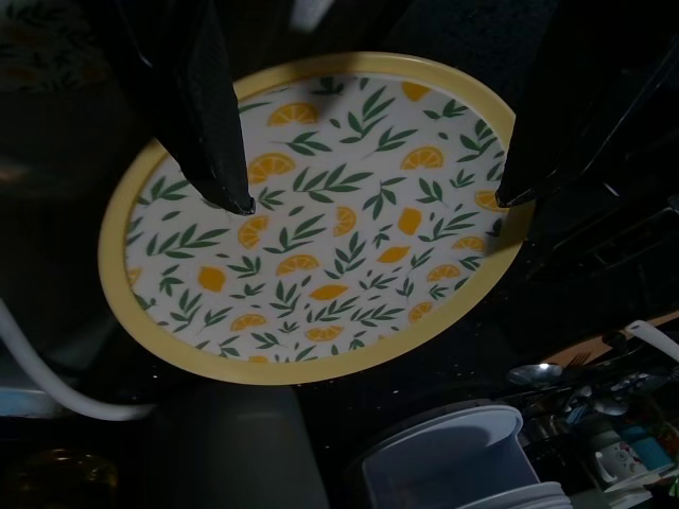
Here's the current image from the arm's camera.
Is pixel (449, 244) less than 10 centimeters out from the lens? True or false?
false

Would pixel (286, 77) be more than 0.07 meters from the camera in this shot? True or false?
true

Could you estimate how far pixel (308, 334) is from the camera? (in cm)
Approximately 25.8 centimeters.

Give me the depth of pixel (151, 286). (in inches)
About 7.8 inches from the camera.

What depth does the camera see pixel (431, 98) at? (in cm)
About 17.3 centimeters from the camera.

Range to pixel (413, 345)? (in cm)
Maybe 27.8 centimeters.

